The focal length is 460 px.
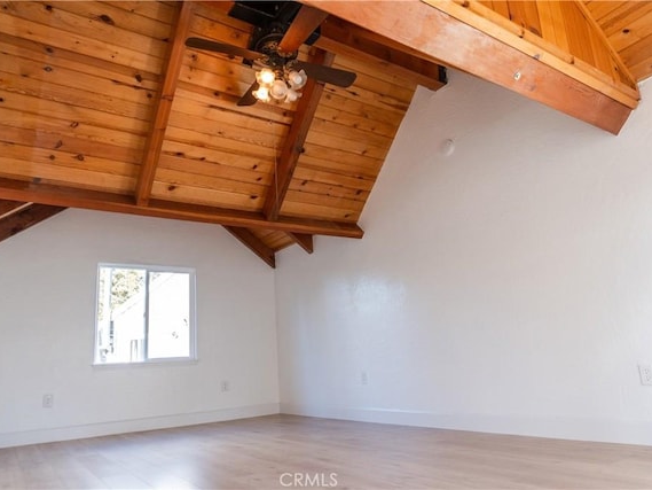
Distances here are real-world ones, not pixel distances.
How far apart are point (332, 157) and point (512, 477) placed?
10.1 feet

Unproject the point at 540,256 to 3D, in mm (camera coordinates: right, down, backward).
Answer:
(1538, 82, -3273)

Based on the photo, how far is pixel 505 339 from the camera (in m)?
3.43

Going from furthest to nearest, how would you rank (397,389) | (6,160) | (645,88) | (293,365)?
(293,365)
(397,389)
(6,160)
(645,88)

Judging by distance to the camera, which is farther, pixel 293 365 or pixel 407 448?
pixel 293 365

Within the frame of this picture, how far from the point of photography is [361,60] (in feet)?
11.9

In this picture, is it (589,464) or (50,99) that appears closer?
(589,464)

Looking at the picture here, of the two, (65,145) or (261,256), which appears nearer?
(65,145)

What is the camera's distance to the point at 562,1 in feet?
8.18

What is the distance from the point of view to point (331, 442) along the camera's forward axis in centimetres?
351

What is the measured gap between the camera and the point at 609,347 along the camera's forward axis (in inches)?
112

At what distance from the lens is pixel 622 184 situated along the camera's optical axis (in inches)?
114

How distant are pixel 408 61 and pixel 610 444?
314 centimetres

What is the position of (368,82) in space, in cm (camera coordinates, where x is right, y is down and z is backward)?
(38, -144, -404)

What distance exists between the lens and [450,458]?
8.96 feet

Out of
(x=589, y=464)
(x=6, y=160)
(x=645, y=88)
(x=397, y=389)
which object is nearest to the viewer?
(x=589, y=464)

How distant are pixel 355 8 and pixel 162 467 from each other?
2.89m

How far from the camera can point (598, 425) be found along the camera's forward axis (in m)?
2.85

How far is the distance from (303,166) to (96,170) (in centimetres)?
177

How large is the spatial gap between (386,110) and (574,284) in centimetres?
230

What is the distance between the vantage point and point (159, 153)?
3654mm

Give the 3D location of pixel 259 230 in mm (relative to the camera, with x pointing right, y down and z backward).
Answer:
(-849, -190, -5833)

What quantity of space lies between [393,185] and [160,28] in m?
2.47
